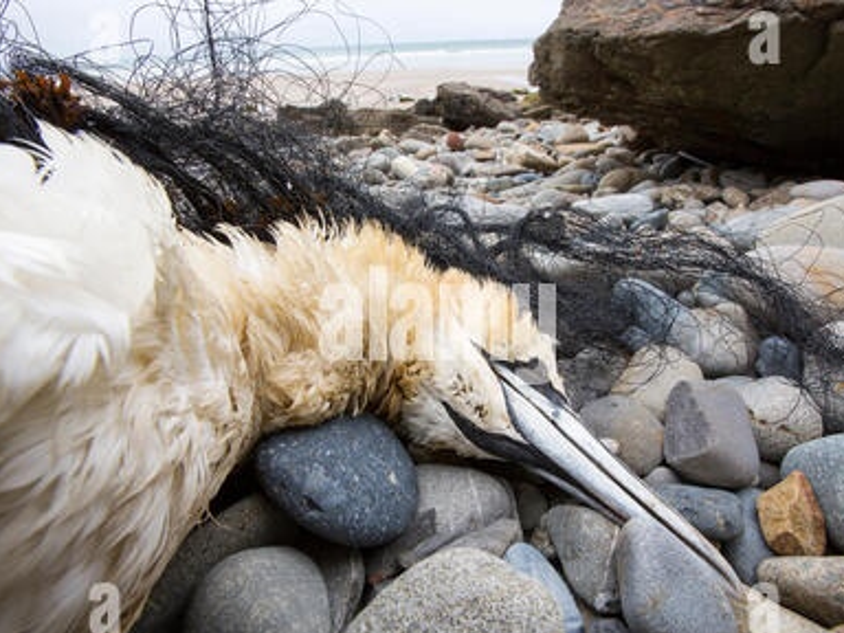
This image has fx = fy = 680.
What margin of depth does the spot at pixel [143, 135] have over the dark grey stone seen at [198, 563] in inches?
~5.4 inches

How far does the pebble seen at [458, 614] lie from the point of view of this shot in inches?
~10.2 inches

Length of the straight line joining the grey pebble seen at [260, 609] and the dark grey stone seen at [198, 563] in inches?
~2.0 inches

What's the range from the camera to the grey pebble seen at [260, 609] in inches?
~10.5 inches

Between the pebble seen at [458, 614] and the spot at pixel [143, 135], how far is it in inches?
~14.0 inches

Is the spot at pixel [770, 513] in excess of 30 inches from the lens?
no

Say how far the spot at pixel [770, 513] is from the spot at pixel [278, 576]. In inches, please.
~9.8 inches

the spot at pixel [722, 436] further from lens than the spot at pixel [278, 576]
yes

